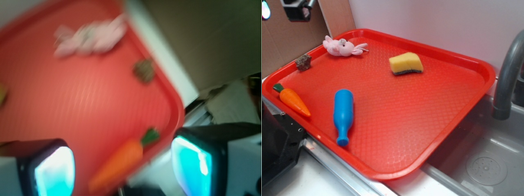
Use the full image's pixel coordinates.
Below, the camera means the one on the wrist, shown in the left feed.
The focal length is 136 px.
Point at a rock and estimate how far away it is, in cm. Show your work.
Position in the image: (143, 71)
Edges: (141, 60), (145, 83)
Apparent span = √((145 − 141)² + (83 − 60)²) = 23 px
True span ≈ 3.9 cm
Distance = focal length × true span ÷ apparent span = 136 × 3.9 ÷ 23 = 23.1 cm
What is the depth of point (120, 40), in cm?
23.1
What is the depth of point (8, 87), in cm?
19.9
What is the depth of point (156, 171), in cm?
20.6
